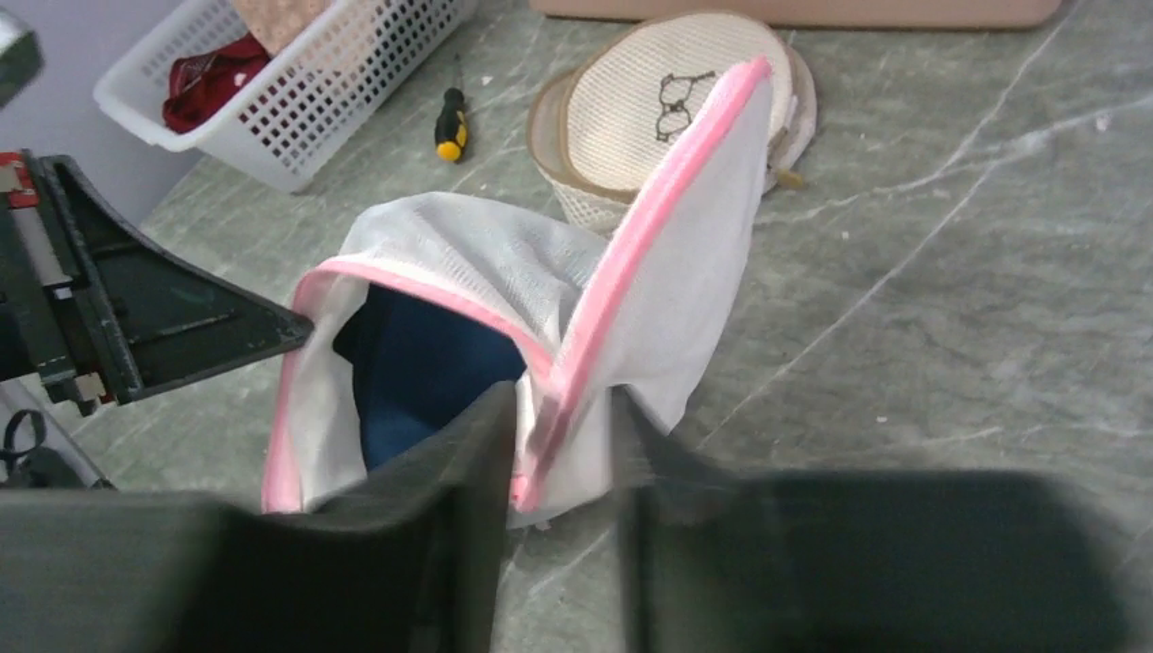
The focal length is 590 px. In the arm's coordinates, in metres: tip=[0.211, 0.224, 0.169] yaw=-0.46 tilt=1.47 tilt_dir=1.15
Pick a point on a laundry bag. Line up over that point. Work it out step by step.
Laundry bag: at (469, 295)
Going straight down, the gripper lands at: (564, 397)
Gap right in the picture: about -0.046 m
Gap up in the picture: about 0.057 m
Picture right, in the arm's axes = (cos(yaw), sin(yaw)) = (cos(-0.46), sin(-0.46)) = (0.896, -0.444)
Picture up, in the arm's axes = (-sin(yaw), cos(yaw)) = (0.444, 0.896)
Move = gap right * picture right + gap up * picture up = -0.046 * (0.896, -0.444) + 0.057 * (0.444, 0.896) = (-0.016, 0.071) m
Goal = tip + move = (0.211, 0.224) + (-0.016, 0.071) = (0.195, 0.295) m
Distance to move = sqrt((-0.016)^2 + 0.071^2) = 0.073 m
Lined up already (within 0.02 m)? 0.073 >= 0.02, so no
